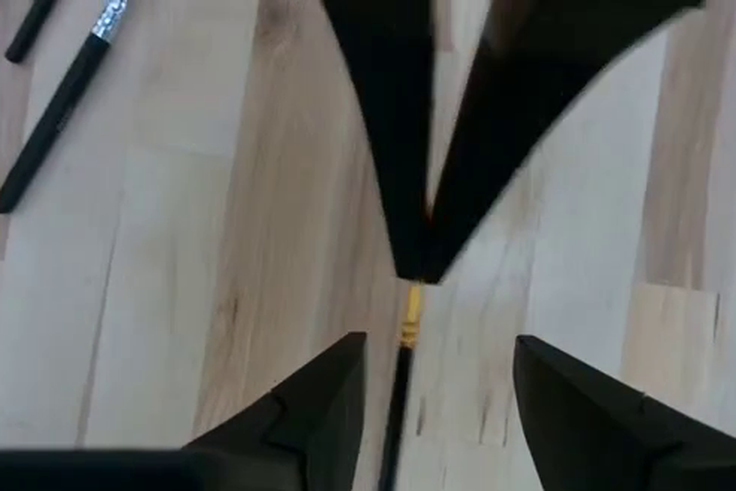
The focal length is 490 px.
If I wanted my jaws lined up with the silver ferrule, how far would I slide sideways?
a. 13.2 cm to the left
b. 13.2 cm to the right
Answer:
a
At what distance from the camera does the silver ferrule appear?
a. 29.1 cm
b. 43.1 cm
c. 63.7 cm
d. 19.7 cm
Answer:
d
